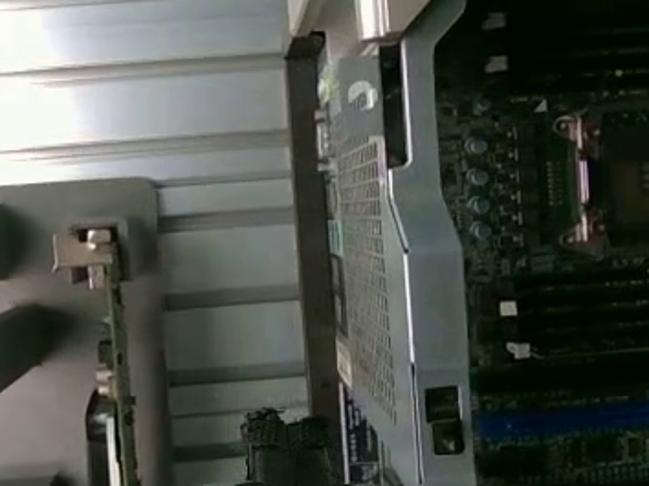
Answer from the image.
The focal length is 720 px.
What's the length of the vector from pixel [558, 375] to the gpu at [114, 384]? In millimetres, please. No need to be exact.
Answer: about 218 millimetres
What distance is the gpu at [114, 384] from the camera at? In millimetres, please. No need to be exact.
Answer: about 283 millimetres
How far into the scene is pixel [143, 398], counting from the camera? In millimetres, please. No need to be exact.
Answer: about 362 millimetres
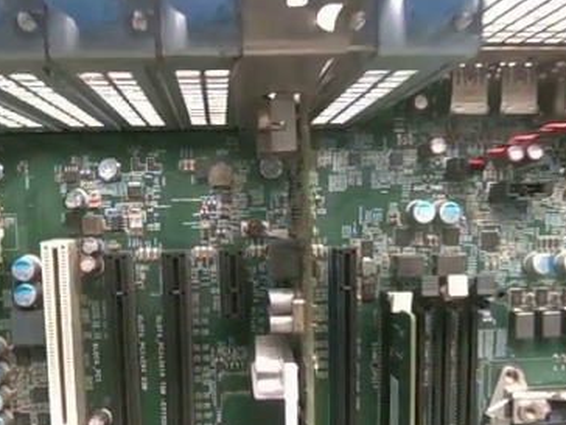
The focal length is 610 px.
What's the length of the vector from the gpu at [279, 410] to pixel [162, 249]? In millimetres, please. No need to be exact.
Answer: about 88 millimetres
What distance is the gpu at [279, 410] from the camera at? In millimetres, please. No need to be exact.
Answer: about 163 millimetres
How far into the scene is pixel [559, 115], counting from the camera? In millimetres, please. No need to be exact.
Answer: about 222 millimetres
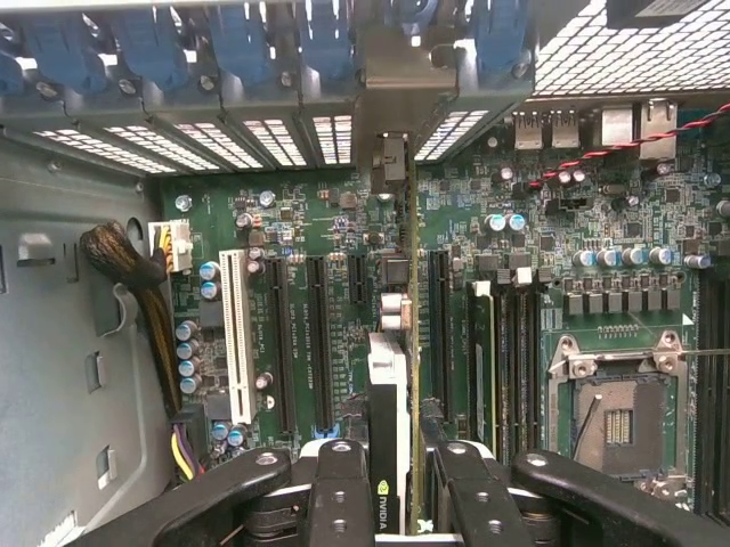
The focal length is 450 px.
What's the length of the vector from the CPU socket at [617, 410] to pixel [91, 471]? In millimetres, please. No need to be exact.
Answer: about 249 millimetres
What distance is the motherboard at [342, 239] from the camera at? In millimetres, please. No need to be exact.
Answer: about 229 millimetres
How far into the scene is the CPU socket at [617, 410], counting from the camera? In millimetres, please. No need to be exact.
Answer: about 239 millimetres
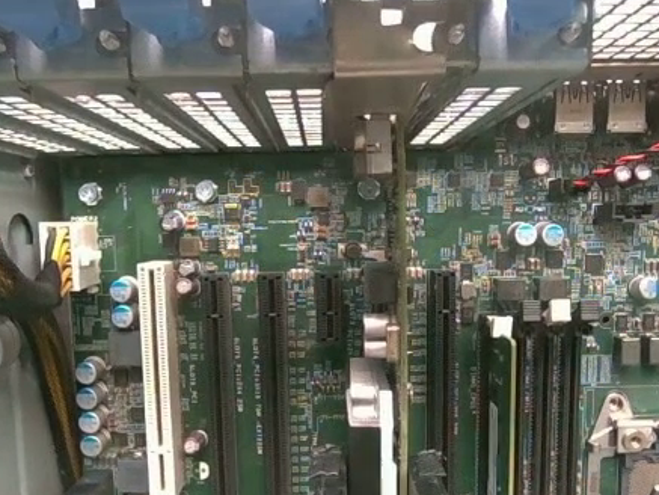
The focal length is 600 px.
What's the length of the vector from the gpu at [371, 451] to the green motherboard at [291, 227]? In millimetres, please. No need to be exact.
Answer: about 97 millimetres
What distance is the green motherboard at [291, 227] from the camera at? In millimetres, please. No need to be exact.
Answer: about 221 millimetres
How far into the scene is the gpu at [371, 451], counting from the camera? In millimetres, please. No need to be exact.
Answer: about 149 millimetres
